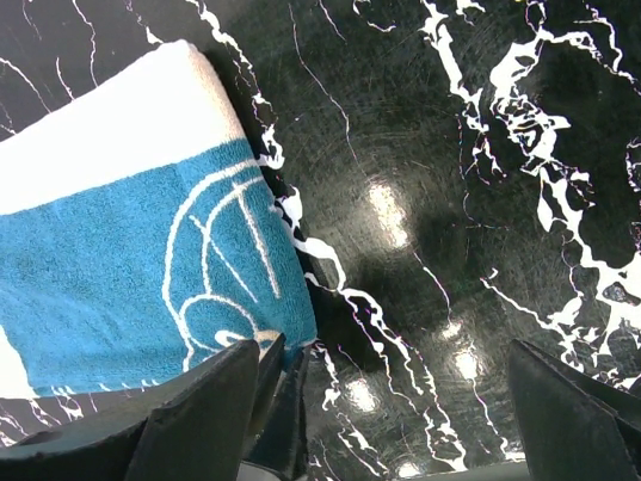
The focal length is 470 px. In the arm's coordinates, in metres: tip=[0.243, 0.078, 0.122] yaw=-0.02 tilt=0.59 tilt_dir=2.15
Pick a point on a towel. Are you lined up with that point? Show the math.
Towel: pixel (147, 253)
Where the gripper would land: (458, 250)
Offset right in the picture ≈ -0.191 m
Offset up in the picture ≈ -0.014 m
Picture right, in the arm's axes = (cos(yaw), sin(yaw)) = (cos(-0.02), sin(-0.02)) = (1.000, -0.020)
Picture up, in the arm's axes = (-sin(yaw), cos(yaw)) = (0.020, 1.000)
Move = offset right × picture right + offset up × picture up = -0.191 × (1.000, -0.020) + (-0.014) × (0.020, 1.000) = (-0.191, -0.010) m
Target = tip + move = (0.243, 0.078) + (-0.191, -0.010) = (0.052, 0.068) m
Distance to move = √((-0.191)² + (-0.010)²) = 0.191 m
Lined up (within 0.02 m)? 0.191 ≥ 0.02, so no
